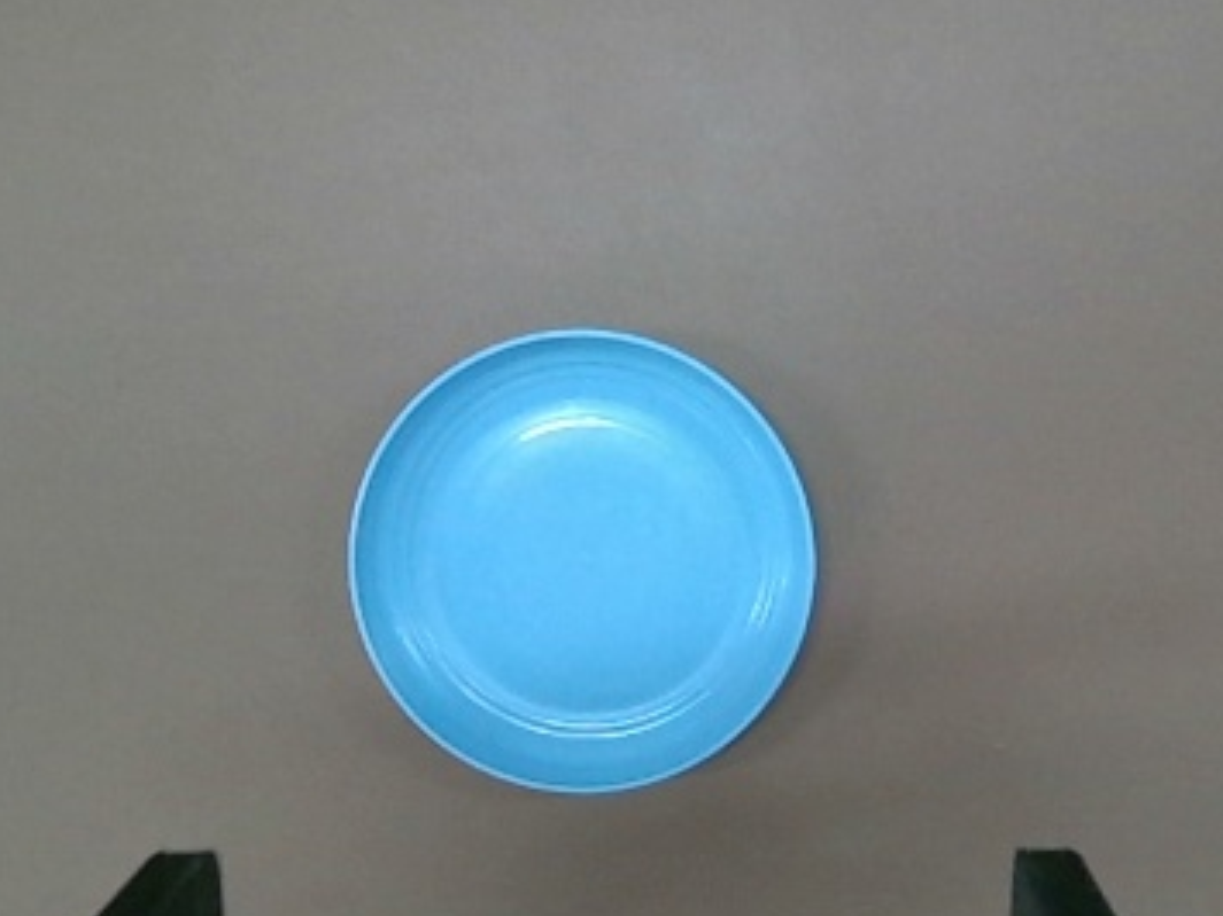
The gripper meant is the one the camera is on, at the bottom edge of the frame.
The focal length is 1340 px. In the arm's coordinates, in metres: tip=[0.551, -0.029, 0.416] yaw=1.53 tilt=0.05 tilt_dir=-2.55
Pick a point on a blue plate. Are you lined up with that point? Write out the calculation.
Blue plate: at (583, 556)
Spot straight below the gripper: (711, 468)
Offset right in the picture ≈ -0.057 m
Offset up in the picture ≈ -0.037 m
Picture right, in the arm's axes = (cos(yaw), sin(yaw)) = (cos(1.53), sin(1.53)) = (0.041, 0.999)
Picture up, in the arm's axes = (-sin(yaw), cos(yaw)) = (-0.999, 0.041)
Move = offset right * picture right + offset up * picture up = -0.057 * (0.041, 0.999) + (-0.037) * (-0.999, 0.041) = (0.035, -0.058) m
Goal = tip + move = (0.551, -0.029) + (0.035, -0.058) = (0.586, -0.087) m
Length of the move = sqrt(0.035^2 + (-0.058)^2) = 0.068 m
Lined up (within 0.02 m)? 0.068 >= 0.02, so no
